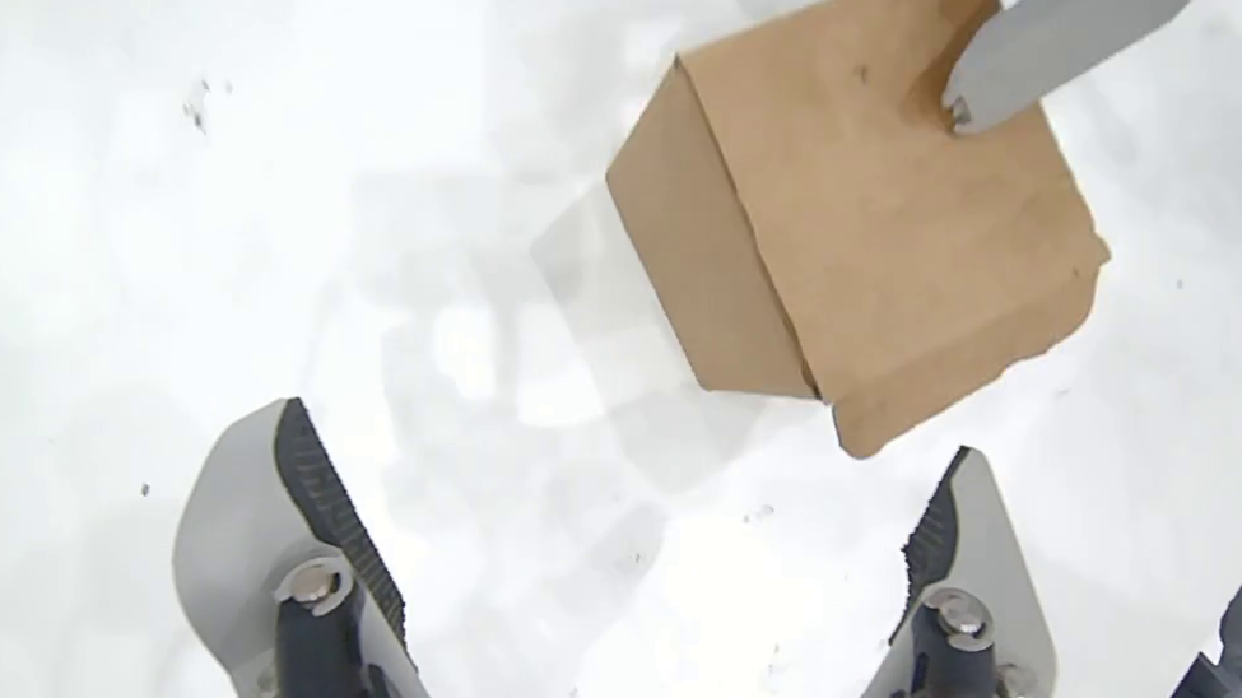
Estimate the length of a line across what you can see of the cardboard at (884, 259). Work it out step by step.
True span ≈ 9.4 cm
Endpoints: (772, 21), (952, 402)
Apparent span = √((952 - 772)² + (402 - 21)²) = 421 px
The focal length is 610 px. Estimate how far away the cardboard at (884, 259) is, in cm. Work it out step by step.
Depth = focal length × true span / apparent span = 610 × 9.4 / 421 = 13.6 cm
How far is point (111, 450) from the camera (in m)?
0.173
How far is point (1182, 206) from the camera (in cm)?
25.8
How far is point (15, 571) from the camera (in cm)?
16.9
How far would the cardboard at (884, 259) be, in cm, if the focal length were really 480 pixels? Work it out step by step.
Depth = focal length × true span / apparent span = 480 × 9.4 / 421 = 10.7 cm
